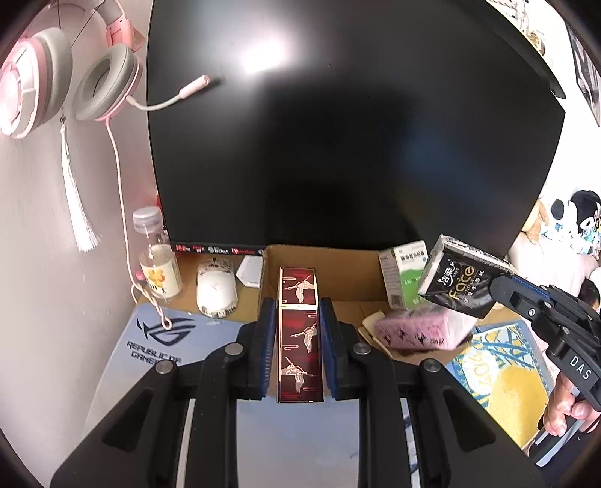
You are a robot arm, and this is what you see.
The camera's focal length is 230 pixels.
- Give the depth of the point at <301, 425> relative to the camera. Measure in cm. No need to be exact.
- 20 cm
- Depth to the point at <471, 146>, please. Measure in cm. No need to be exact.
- 20 cm
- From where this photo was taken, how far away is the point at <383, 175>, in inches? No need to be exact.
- 9 in
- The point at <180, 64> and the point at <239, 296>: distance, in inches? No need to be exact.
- 13 in
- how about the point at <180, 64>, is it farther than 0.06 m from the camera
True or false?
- true
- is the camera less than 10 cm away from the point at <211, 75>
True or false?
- false
